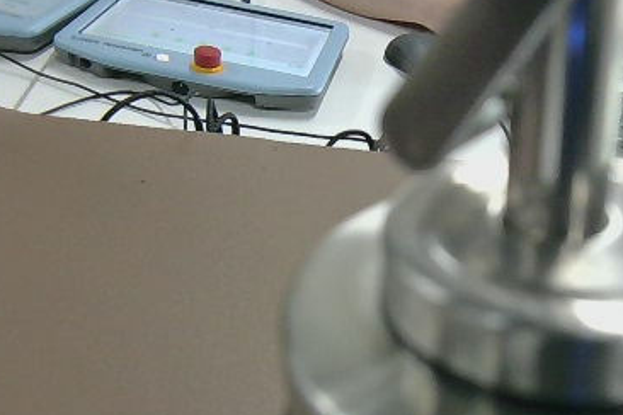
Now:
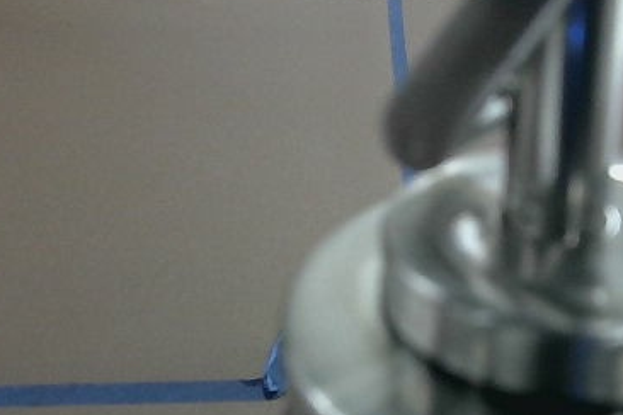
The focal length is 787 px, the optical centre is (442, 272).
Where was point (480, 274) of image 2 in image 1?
moved
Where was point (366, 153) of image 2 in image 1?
hidden
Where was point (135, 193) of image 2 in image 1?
[225, 390]
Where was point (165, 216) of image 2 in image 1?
out of view
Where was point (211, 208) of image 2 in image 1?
hidden
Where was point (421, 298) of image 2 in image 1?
moved
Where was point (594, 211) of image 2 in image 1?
moved
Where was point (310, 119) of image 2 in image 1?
hidden
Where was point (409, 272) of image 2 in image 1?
moved
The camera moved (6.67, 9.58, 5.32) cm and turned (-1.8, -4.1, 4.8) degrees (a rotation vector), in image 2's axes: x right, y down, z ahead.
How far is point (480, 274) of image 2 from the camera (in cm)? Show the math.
Same point in image 1: it moved, so can't triangulate
Depth ≈ 13.7 cm
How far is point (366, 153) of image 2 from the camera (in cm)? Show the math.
Same point in image 1: hidden, so can't triangulate
Depth ≈ 41.9 cm
